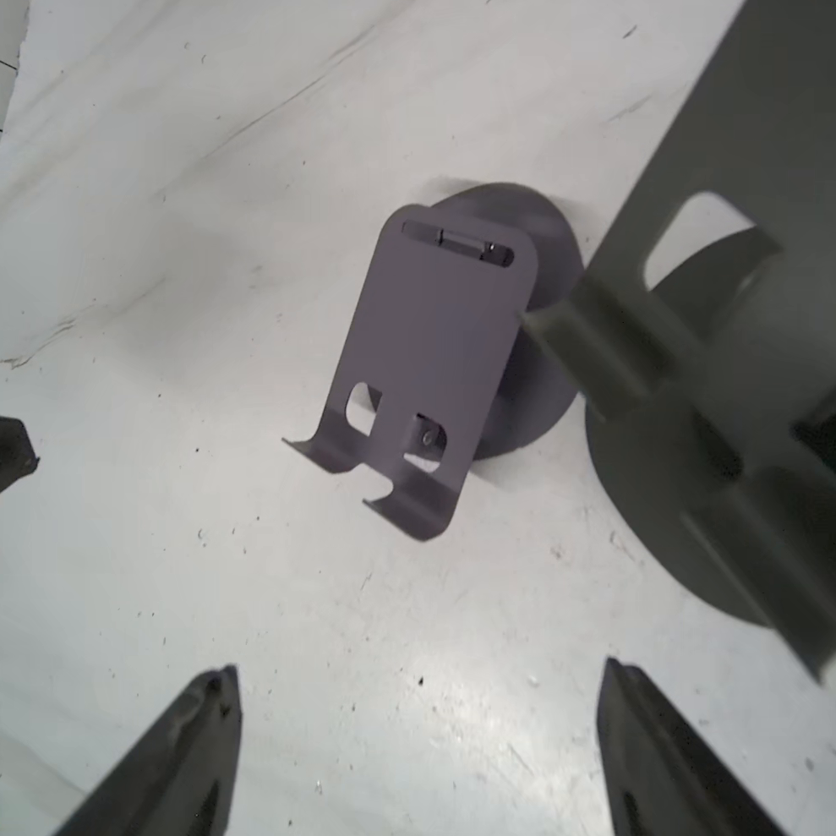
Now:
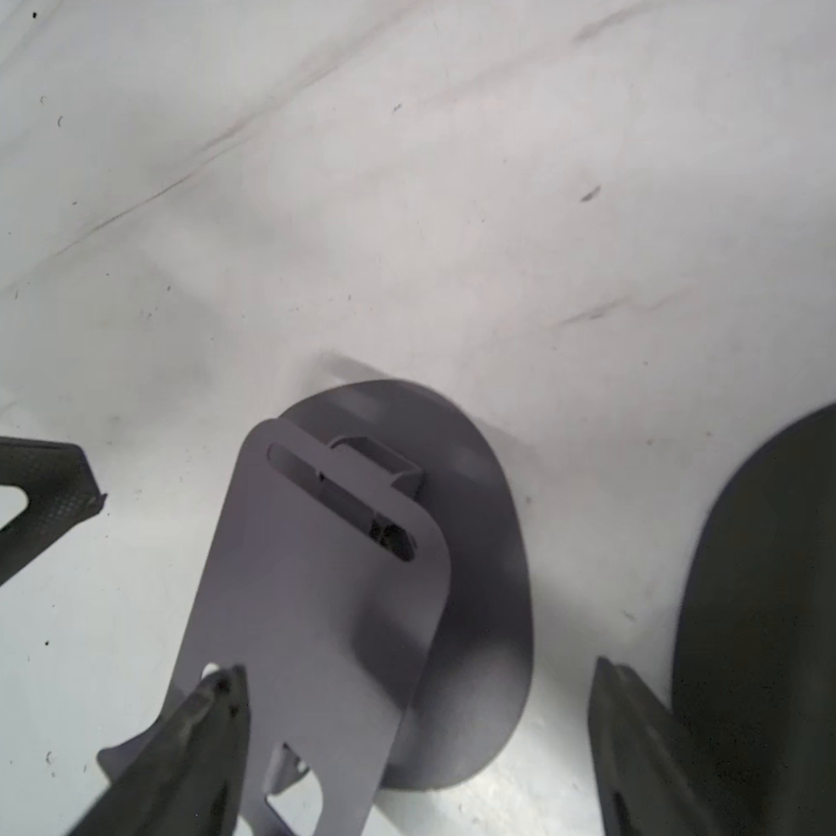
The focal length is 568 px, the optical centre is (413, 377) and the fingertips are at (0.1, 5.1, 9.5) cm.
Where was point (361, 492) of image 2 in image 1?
[471, 235]
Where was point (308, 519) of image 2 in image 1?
[434, 262]
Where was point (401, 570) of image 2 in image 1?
[503, 273]
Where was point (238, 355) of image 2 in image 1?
[364, 197]
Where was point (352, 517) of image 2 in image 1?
[465, 252]
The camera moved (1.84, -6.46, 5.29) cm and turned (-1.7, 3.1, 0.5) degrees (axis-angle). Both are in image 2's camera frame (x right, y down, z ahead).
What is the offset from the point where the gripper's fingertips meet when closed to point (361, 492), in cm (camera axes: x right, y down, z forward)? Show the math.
In image 1: (471, 235)
Lens distortion: small, but non-square pixels can throw off triangulation
Depth ≈ 11.1 cm
Right of the camera = (x - centre x) * depth / focal length = (361 - 413) * 11.1 / 568 = -1.0 cm
Down from the camera = (y - centre y) * depth / focal length = (492 - 377) * 11.1 / 568 = 2.2 cm
Offset = (right, down, depth) - fingertips = (-1.0, 2.2, 11.1) - (0.1, 5.1, 9.5) = (-1.1, -2.9, 1.6) cm
If I closed now, would that point be between the fingertips? no
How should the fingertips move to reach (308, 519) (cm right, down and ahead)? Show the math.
In image 1: (434, 262)
Lens distortion: small
Corrected for the turn = (434, 262) rotated by (1.7, -3.1, -0.5) degrees = (402, 244)
Shift in y = 244 - 519 = -275 px
Pixels from centre = 244 - 377 = -133 px
Depth = (focal length * move down - pixels from centre * move ahead) / shift = (568 * (-6.46) - (-133) * 5.29) / (-275) = (-3669.28 - (-703.57)) / (-275) = -2965.71 / (-275) = 10.8 cm
Right of the camera ≈ -2.0 cm
Down from the camera ≈ 2.5 cm
Offset = (right, down, depth) - fingertips = (-2.0, 2.5, 10.8) - (0.1, 5.1, 9.5) = (-2.1, -2.6, 1.3) cm
If I closed now, would that point be between the fingertips? no
